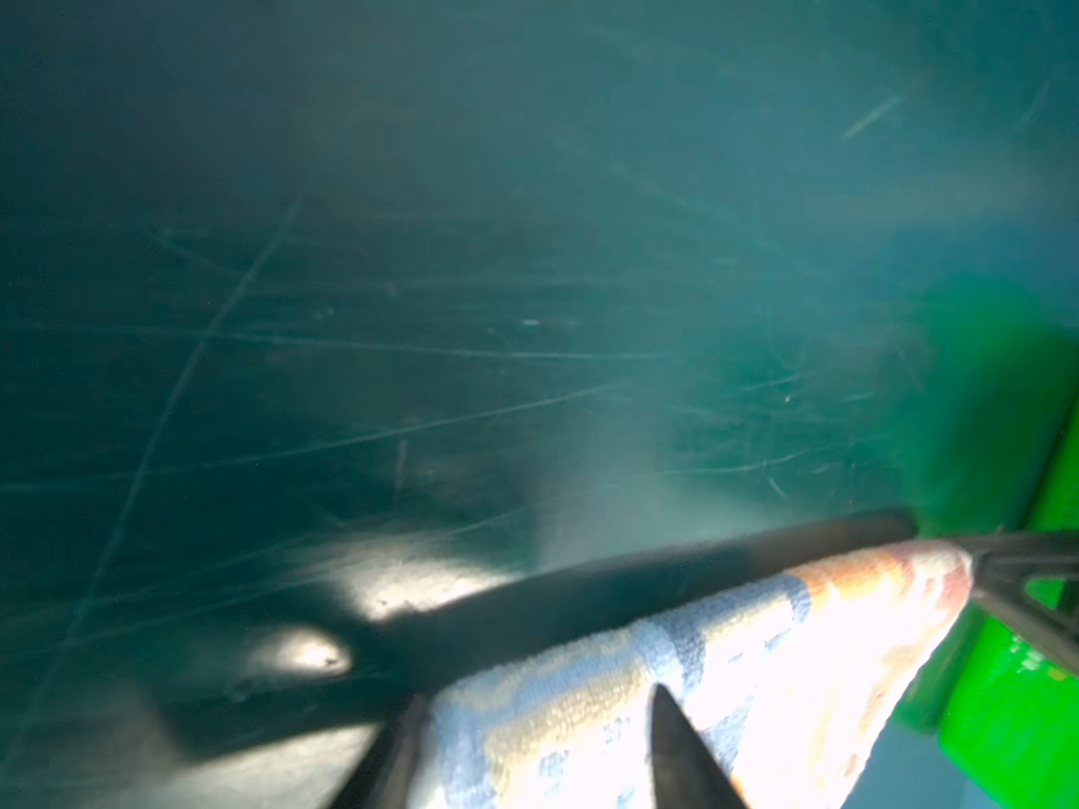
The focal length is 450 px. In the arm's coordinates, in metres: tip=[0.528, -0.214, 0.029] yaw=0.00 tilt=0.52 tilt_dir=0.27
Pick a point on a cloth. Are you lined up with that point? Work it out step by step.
Cloth: pixel (785, 661)
Spot straight below the gripper: (527, 665)
Error right in the image: about 0.093 m
Error up in the image: about -0.041 m
Image right, in the arm's axes = (cos(yaw), sin(yaw)) = (cos(0.00), sin(0.00)) = (1.000, 0.000)
Image up, in the arm's axes = (-sin(yaw), cos(yaw)) = (0.000, 1.000)
Move = error right * image right + error up * image up = 0.093 * (1.000, 0.000) + (-0.041) * (0.000, 1.000) = (0.093, -0.041) m
Target = tip + move = (0.528, -0.214) + (0.093, -0.041) = (0.621, -0.255) m
Length of the move = sqrt(0.093^2 + (-0.041)^2) = 0.102 m
Lined up (within 0.02 m)? 0.102 >= 0.02, so no
